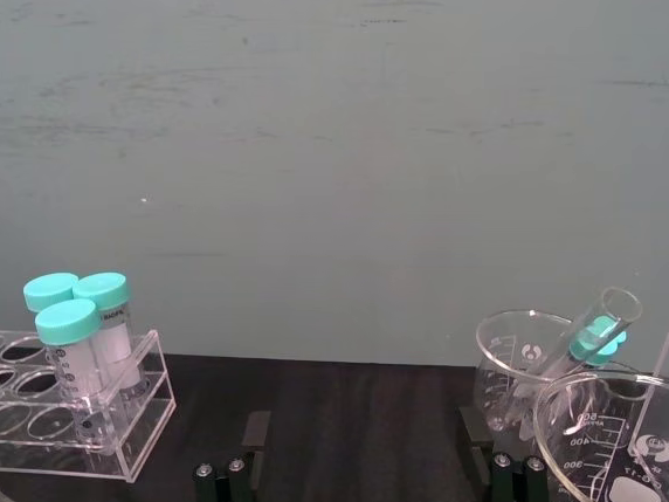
Question: Need depth of point x=515, y=15 from the camera. (Unit: millimeters)
Answer: 541 millimetres, roughly.

Question: What depth does the camera see point x=558, y=179 at (millimeters)?
Answer: Around 619 millimetres.

Question: which of point x=218, y=303 and point x=471, y=133 does the camera see from farther away
Answer: That's point x=218, y=303.

Question: Depth estimate for point x=523, y=69, please. (Unit: millimeters)
Answer: Point x=523, y=69 sits about 565 millimetres away.

Question: What's the range from the camera to point x=412, y=335 (millimeters)?
Answer: Roughly 738 millimetres.

Question: Please tell me the depth of point x=41, y=23 as seen from the camera. (Unit: millimeters)
Answer: 582 millimetres or so.

